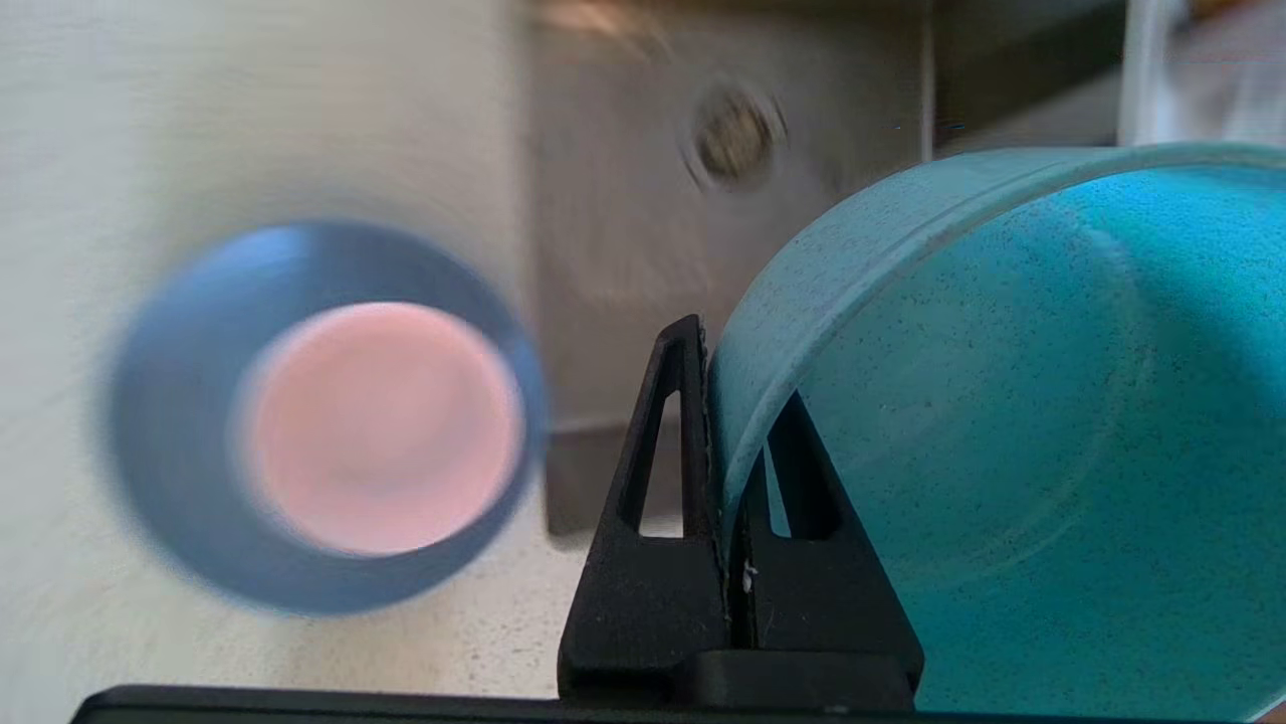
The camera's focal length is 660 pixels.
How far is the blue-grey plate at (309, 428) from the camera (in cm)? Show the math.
True span ~ 20.0 cm
Endpoints: (150, 535), (502, 300)
Span in pixels = sqrt((502 - 150)**2 + (535 - 300)**2) = 423 px
Distance from the camera = focal length * true span / span in pixels = 660 * 20.0 / 423 = 31.2 cm
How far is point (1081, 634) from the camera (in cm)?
16.1
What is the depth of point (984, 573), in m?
0.17
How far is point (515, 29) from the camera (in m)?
0.36
